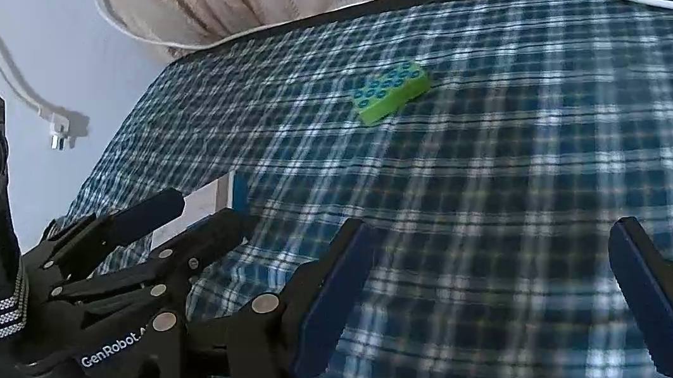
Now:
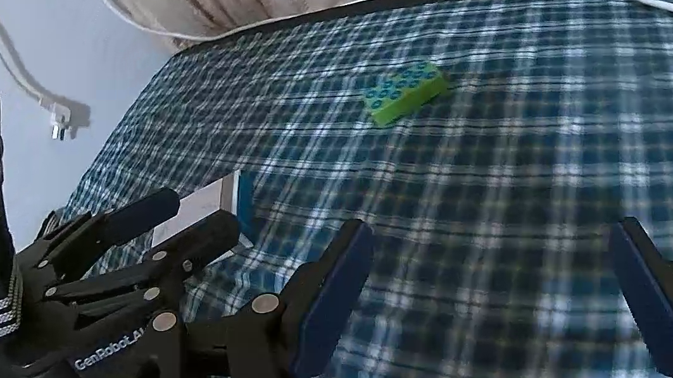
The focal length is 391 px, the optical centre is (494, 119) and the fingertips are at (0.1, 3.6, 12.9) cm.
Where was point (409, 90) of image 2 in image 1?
[394, 89]
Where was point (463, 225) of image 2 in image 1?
[445, 215]
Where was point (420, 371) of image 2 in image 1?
[404, 355]
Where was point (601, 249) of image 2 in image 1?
[577, 235]
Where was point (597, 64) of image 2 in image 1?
[576, 58]
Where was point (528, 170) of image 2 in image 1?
[507, 161]
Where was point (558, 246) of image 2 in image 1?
[535, 231]
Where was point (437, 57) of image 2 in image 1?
[421, 57]
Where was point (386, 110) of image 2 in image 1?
[372, 109]
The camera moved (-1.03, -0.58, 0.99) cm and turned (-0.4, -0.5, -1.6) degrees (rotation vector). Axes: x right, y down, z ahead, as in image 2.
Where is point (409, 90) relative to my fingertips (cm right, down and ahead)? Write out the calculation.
In image 1: (394, 89)
Lens distortion: too large to triangulate
Depth by eye: about 27.9 cm
Right of the camera = (x - centre x) * depth / focal length = (409 - 494) * 27.9 / 391 = -6.1 cm
Down from the camera = (y - centre y) * depth / focal length = (90 - 119) * 27.9 / 391 = -2.1 cm
Offset = (right, down, depth) - fingertips = (-6.1, -2.1, 27.9) - (0.1, 3.6, 12.9) = (-6.2, -5.7, 15.0) cm
Is that point where the fingertips would close? no
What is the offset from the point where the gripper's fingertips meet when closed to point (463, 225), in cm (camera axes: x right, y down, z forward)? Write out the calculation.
In image 1: (445, 215)
Lens distortion: small
Corrected for the turn = (445, 215) rotated by (0.4, 0.5, 1.6) degrees = (446, 211)
Shift in x = 446 - 463 = -17 px
Pixels from centre = 446 - 494 = -48 px
Depth = (focal length * move right - pixels from centre * move ahead) / shift = (391 * (-1.03) - (-48) * 0.99) / (-17) = (-402.73 - (-47.52)) / (-17) = -355.21 / (-17) = 20.9 cm
Right of the camera = (x - centre x) * depth / focal length = (463 - 494) * 20.9 / 391 = -1.7 cm
Down from the camera = (y - centre y) * depth / focal length = (225 - 119) * 20.9 / 391 = 5.7 cm
Offset = (right, down, depth) - fingertips = (-1.7, 5.7, 20.9) - (0.1, 3.6, 12.9) = (-1.8, 2.1, 8.0) cm
Is that point where the fingertips would close? no
